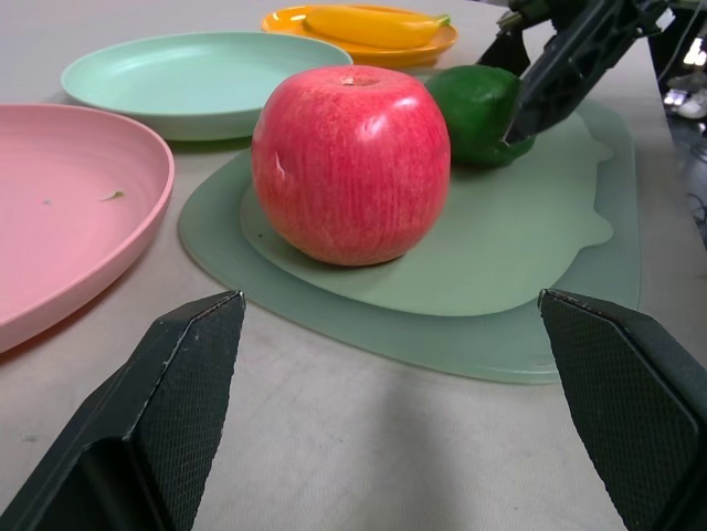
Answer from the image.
- the spot at pixel (200, 224) range from camera: 19.8 centimeters
- the spot at pixel (59, 159) range from camera: 23.0 centimeters
- the spot at pixel (93, 206) range from camera: 20.4 centimeters
- the spot at pixel (689, 254) range from camera: 20.2 centimeters
- the spot at pixel (474, 461) range from camera: 12.4 centimeters
